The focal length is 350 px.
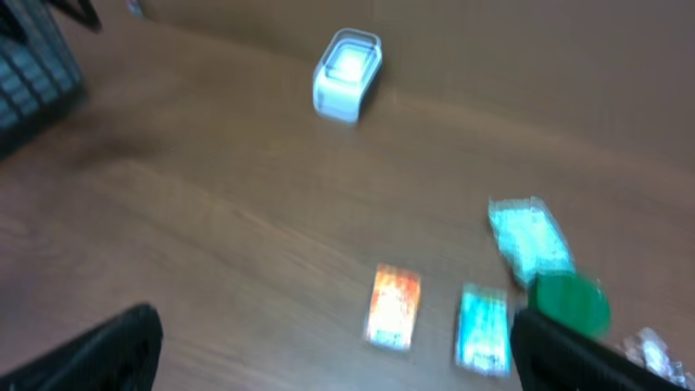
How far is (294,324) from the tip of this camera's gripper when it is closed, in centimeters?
33.0

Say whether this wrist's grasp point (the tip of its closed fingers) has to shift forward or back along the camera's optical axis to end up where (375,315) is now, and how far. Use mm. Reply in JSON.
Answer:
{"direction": "forward", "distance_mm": 282}

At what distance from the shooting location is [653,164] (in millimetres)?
539

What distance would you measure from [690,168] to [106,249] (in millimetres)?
852

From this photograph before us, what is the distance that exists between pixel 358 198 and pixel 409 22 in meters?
0.317

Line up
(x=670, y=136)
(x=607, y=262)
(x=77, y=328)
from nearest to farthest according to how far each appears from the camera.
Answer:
(x=77, y=328)
(x=607, y=262)
(x=670, y=136)

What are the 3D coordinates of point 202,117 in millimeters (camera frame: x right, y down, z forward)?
(-256, -137, 633)

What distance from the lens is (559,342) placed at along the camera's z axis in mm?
74

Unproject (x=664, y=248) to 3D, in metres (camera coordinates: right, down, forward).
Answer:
(0.412, 0.070, 0.450)

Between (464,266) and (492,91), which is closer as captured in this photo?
(464,266)

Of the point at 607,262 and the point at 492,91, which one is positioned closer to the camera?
the point at 607,262

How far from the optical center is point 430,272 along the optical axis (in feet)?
1.434

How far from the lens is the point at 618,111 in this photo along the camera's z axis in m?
0.526

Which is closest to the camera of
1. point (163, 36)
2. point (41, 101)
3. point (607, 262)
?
point (607, 262)

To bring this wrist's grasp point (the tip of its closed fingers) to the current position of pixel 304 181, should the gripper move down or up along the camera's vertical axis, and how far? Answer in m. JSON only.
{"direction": "up", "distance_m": 0.053}

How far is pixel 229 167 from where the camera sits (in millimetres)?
554

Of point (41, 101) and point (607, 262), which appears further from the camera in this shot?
point (41, 101)

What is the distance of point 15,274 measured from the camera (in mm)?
446

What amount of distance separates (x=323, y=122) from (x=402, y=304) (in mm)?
354

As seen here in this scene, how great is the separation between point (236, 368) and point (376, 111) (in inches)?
18.03

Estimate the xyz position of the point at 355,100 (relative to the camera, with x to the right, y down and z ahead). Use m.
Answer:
(0.018, -0.153, 0.575)

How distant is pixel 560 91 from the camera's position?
21.54 inches

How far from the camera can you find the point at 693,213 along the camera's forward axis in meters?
0.482

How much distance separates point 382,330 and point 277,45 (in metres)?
0.650

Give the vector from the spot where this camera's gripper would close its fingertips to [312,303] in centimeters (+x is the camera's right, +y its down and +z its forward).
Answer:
(-3.8, 9.4, 32.0)

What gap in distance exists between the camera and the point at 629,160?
0.547 meters

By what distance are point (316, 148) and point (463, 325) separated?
0.343 m
